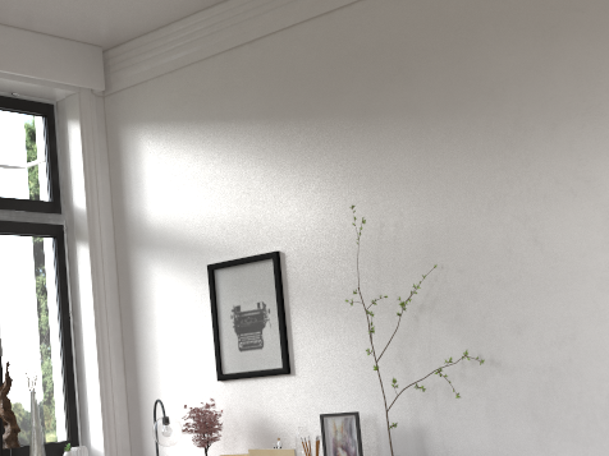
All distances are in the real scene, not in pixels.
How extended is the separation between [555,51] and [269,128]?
2035 millimetres

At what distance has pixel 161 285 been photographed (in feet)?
26.9

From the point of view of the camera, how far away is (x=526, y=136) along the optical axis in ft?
21.2

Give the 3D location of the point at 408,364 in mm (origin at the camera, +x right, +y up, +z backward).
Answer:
(617, -819, -6846)

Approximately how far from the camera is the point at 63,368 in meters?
8.28

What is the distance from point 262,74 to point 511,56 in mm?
1827

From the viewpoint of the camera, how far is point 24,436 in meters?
7.90

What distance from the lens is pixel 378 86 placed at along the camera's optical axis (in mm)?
7105

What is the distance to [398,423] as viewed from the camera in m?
6.87

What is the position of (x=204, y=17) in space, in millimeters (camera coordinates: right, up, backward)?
(-710, 1483, -8028)

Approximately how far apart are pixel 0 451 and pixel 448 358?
3240 mm

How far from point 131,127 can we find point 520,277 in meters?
3.38

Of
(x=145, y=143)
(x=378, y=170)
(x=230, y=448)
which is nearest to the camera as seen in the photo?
(x=378, y=170)

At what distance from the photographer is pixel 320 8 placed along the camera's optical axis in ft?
24.3

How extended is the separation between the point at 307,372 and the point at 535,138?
81.7 inches

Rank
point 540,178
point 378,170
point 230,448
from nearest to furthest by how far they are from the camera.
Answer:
point 540,178, point 378,170, point 230,448

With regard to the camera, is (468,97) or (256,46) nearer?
(468,97)

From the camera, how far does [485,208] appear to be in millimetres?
6597

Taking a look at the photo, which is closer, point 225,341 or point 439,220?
point 439,220

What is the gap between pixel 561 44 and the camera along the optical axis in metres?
6.38

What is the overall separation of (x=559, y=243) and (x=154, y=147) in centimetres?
325

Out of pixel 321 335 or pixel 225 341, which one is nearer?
pixel 321 335

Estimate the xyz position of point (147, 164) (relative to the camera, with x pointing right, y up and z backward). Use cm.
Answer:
(-116, 47, -834)
